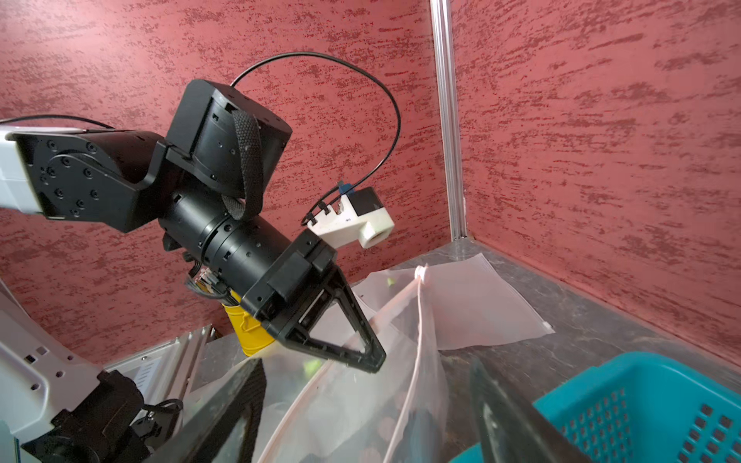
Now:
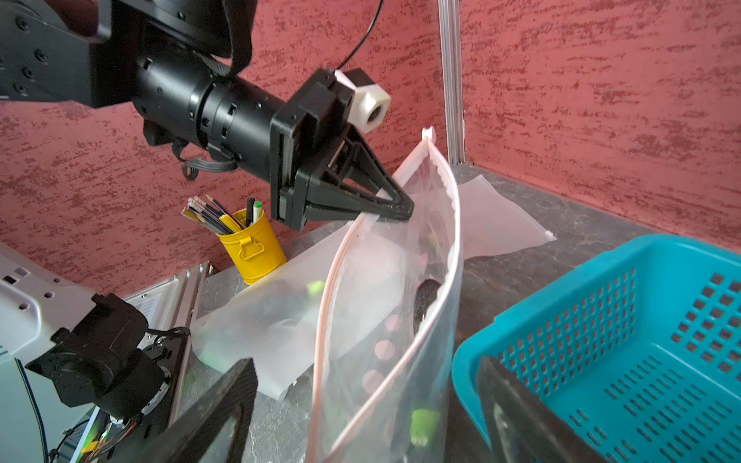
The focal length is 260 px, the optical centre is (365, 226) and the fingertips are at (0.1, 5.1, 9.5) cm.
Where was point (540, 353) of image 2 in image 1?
out of view
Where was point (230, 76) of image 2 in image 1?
[242, 219]
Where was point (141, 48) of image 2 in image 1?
[178, 183]
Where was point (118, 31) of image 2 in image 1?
[160, 177]
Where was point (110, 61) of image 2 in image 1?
[147, 202]
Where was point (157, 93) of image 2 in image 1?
[179, 221]
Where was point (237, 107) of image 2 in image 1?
[241, 243]
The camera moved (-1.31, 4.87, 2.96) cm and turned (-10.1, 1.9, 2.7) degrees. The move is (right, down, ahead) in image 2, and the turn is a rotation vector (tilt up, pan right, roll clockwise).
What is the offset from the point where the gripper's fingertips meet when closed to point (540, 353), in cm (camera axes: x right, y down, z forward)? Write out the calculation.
Same point in image 1: out of view, so can't triangulate
Depth ≈ 23.2 cm
Right of the camera ≈ 15.7 cm
Down from the camera ≈ 10.6 cm
Offset = (right, down, depth) - fingertips = (15.7, 10.6, 23.2) - (0.1, 5.1, 9.5) = (15.6, 5.5, 13.7) cm
Between the fingers? no
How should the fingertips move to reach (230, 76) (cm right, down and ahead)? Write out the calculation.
Same point in image 1: (242, 219)
Lens distortion: small, but non-square pixels can throw off triangulation
Depth ≈ 17.5 cm
Right of the camera ≈ -9.1 cm
Down from the camera ≈ -9.4 cm
Offset = (right, down, depth) - fingertips = (-9.1, -9.4, 17.5) - (0.1, 5.1, 9.5) = (-9.2, -14.5, 8.0) cm
Between the fingers? no
